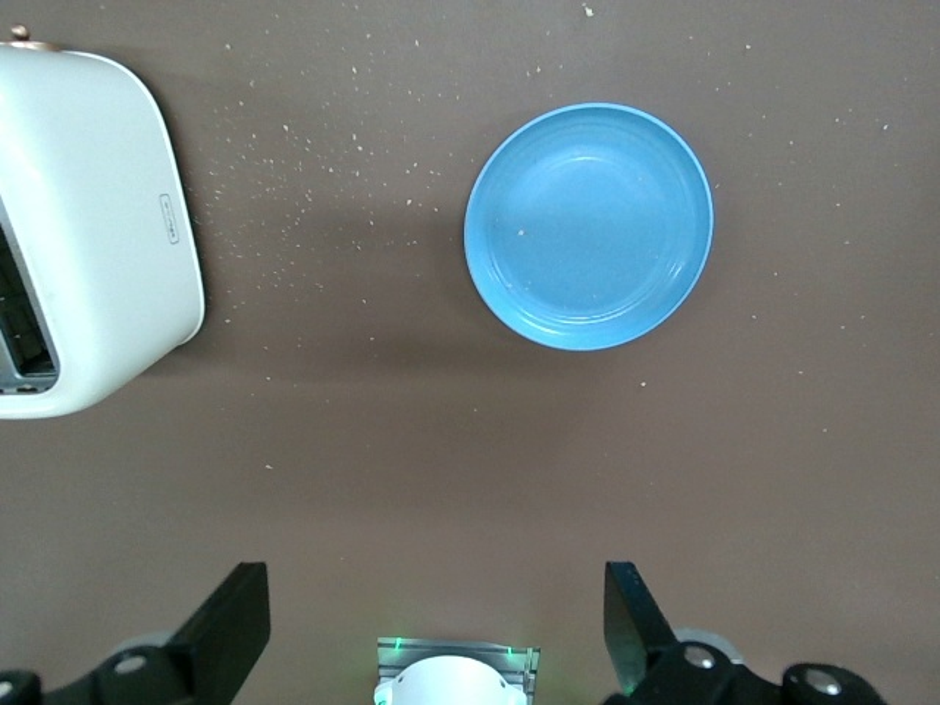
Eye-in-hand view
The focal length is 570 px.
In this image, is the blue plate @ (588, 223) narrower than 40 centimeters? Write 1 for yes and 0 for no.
1
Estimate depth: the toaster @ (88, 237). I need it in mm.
346 millimeters
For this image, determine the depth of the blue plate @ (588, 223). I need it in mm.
468 millimeters
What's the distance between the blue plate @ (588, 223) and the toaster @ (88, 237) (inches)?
13.9 inches
